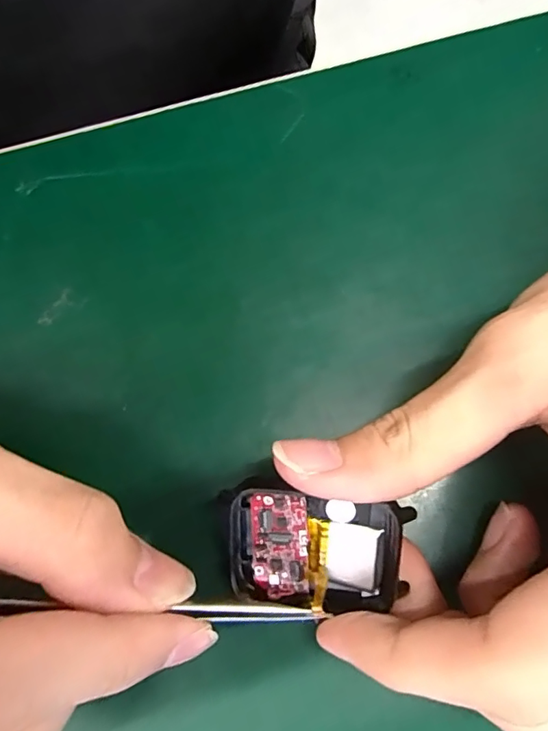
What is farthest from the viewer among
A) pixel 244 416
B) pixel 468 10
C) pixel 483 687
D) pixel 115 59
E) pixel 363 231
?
pixel 468 10

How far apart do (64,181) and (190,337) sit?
0.082m

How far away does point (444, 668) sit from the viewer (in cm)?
9.9

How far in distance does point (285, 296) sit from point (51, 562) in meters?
0.106

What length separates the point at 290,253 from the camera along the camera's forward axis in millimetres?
175

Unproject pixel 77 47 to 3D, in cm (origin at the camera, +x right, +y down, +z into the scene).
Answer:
(-10.4, -16.8, 25.5)

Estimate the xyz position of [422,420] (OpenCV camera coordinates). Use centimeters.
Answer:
(3.4, 1.3, 11.3)

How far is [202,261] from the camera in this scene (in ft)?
0.568

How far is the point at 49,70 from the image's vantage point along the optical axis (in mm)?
263

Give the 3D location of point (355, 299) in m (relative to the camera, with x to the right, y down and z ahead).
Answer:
(0.028, -0.023, 0.169)

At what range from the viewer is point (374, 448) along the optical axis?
11.4 cm

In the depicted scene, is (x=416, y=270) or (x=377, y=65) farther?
(x=377, y=65)

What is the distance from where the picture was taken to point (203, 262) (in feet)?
0.568

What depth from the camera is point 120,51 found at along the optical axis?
25.7 cm

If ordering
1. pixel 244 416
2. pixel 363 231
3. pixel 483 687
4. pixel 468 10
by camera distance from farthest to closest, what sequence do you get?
pixel 468 10
pixel 363 231
pixel 244 416
pixel 483 687

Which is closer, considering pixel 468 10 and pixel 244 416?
pixel 244 416

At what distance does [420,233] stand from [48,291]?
0.442ft

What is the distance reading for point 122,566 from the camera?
0.109 meters

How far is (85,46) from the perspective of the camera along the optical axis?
254mm

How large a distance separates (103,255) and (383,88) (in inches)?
5.24

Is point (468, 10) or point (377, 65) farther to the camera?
point (468, 10)

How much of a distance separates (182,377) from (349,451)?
69mm
